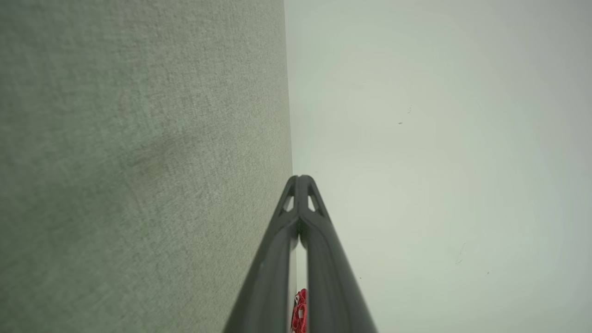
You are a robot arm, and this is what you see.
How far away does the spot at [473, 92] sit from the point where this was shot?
~344 mm
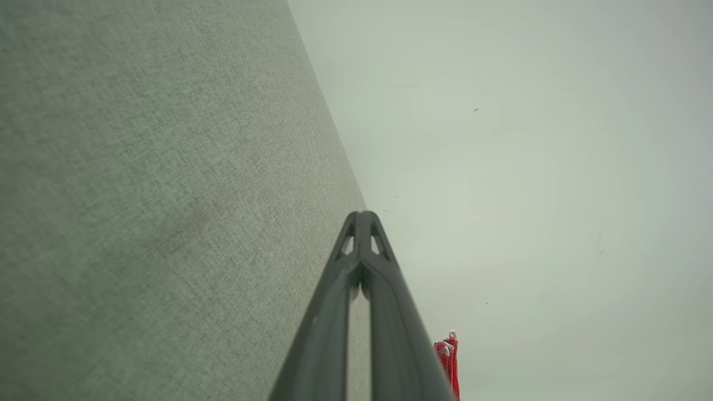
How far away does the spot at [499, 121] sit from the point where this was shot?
~378 mm
